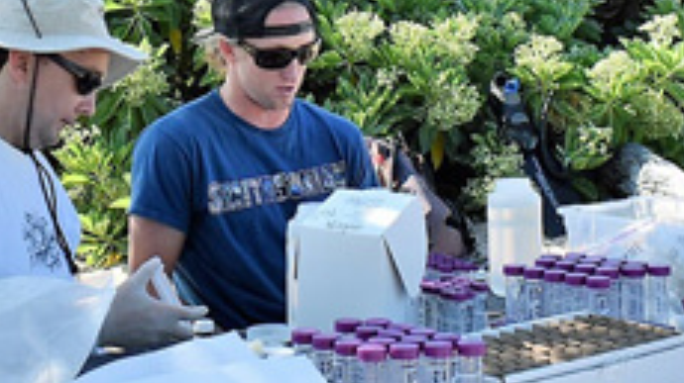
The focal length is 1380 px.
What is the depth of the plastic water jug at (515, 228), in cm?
296.5
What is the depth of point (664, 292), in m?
2.53
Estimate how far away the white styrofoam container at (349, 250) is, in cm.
246.3
